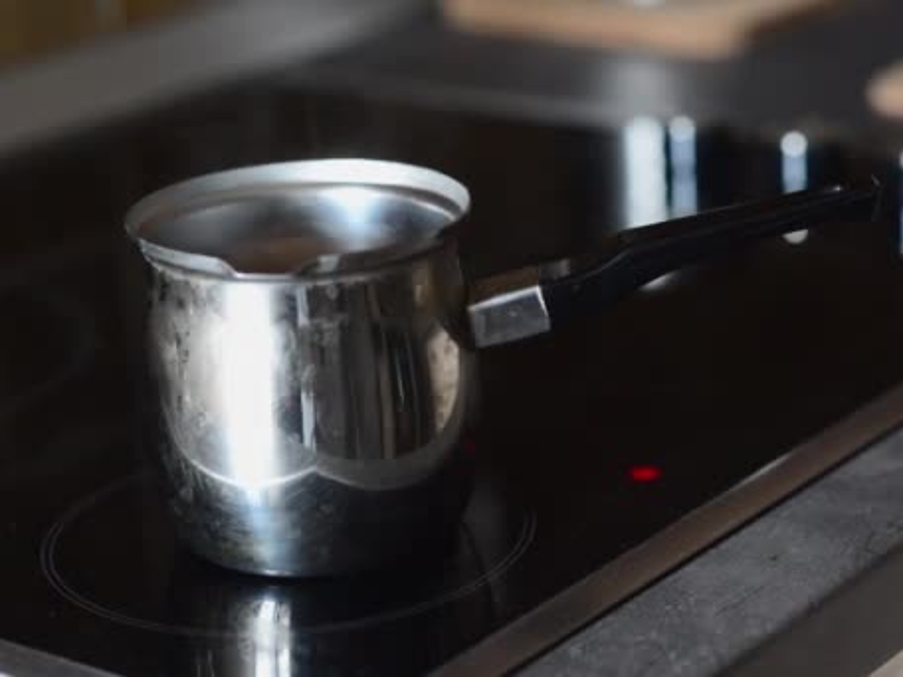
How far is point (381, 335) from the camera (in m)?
0.814
